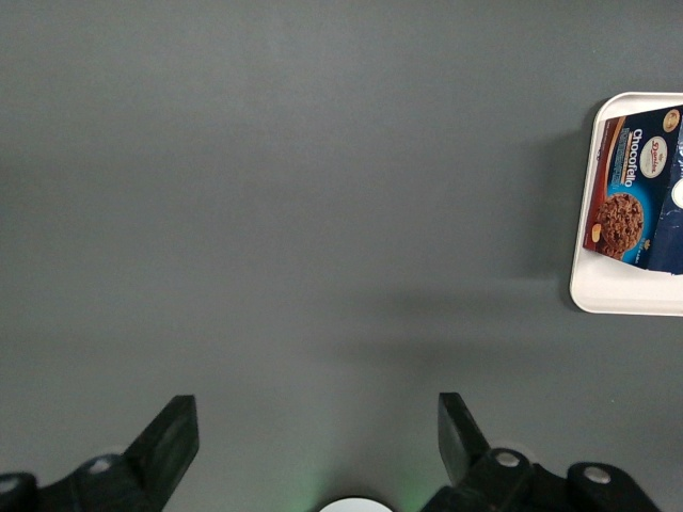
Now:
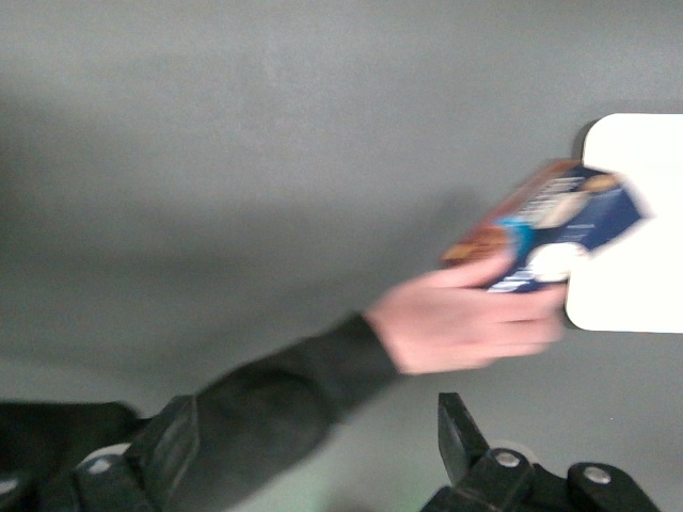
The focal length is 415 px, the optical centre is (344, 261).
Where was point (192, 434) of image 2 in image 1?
on the gripper
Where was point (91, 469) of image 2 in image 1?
on the gripper
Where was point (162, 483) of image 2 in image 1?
on the gripper
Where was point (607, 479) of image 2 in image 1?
on the gripper
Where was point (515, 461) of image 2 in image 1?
on the gripper
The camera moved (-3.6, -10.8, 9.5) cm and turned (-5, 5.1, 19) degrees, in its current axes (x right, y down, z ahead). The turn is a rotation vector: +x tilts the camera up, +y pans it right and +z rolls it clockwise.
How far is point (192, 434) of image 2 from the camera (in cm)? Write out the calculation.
In image 1: it moves with the camera, so can't triangulate
Depth: about 14.5 cm
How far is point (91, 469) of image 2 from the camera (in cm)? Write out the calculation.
In image 1: it moves with the camera, so can't triangulate
Depth: about 10.2 cm
